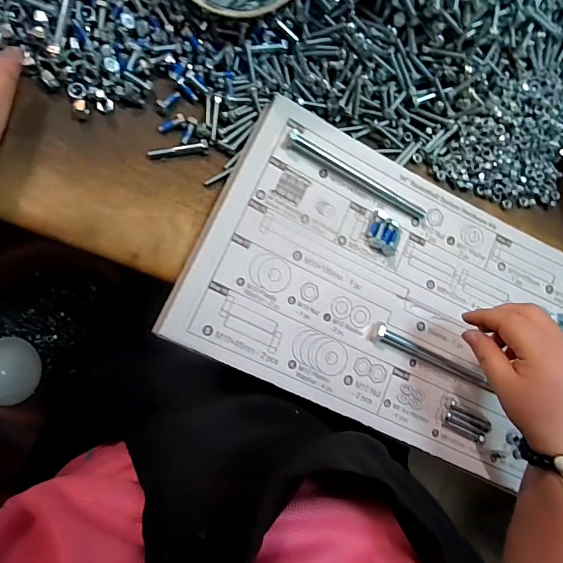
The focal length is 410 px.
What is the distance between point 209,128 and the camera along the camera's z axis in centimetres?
38.7

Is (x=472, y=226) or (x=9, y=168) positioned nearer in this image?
(x=9, y=168)

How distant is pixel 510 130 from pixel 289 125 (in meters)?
0.229

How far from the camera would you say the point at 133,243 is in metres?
0.376

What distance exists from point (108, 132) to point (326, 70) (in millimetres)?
220

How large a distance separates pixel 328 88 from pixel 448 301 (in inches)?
9.39

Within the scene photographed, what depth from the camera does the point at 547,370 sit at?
0.290 metres

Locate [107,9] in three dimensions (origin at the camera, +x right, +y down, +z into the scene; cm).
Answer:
(-16.1, -25.2, 38.4)

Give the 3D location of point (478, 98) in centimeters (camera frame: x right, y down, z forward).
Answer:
(19.7, -18.3, 41.6)

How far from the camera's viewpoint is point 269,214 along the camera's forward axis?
14.60 inches

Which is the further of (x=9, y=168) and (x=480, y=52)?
(x=480, y=52)

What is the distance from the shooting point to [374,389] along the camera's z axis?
1.246ft

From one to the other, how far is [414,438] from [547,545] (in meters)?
0.116

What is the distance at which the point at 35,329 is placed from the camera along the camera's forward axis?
91.3 centimetres

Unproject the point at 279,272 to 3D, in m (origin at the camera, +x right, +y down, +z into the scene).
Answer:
(-0.002, -0.008, 0.369)

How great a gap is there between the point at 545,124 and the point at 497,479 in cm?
35.0

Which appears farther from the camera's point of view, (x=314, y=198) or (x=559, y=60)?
(x=559, y=60)

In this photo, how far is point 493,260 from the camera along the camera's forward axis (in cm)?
41.6

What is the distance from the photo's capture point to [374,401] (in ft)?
1.241

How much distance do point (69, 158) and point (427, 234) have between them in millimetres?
342

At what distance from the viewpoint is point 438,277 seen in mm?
404
